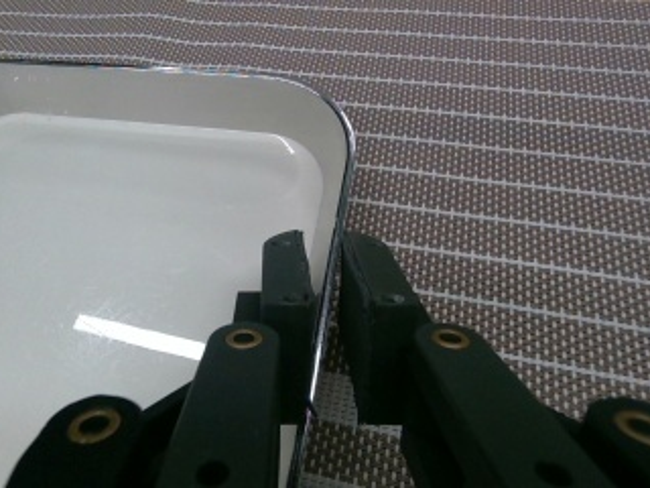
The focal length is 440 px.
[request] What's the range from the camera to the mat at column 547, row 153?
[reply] 5.2 inches.
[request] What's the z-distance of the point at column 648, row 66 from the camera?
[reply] 5.7 inches.
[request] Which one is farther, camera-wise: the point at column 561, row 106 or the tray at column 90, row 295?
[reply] The point at column 561, row 106.
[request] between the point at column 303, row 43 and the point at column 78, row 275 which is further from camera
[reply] The point at column 303, row 43.
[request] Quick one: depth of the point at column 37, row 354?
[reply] 3.7 inches.
